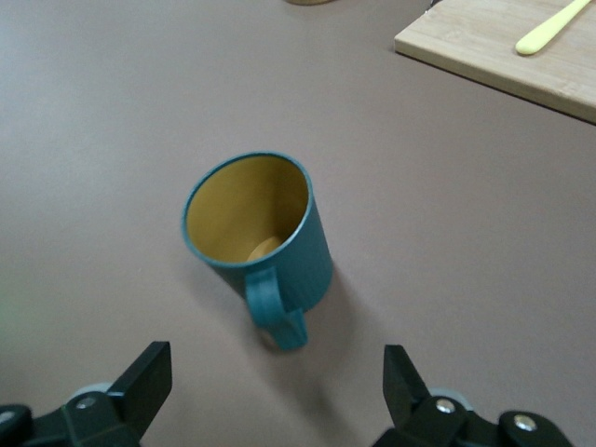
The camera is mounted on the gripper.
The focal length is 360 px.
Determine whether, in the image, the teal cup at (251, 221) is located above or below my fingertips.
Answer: above
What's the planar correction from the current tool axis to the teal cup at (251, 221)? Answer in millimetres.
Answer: 28 to the left, 57 up
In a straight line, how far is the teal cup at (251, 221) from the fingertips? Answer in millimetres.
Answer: 136
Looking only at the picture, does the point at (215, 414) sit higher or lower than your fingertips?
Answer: lower
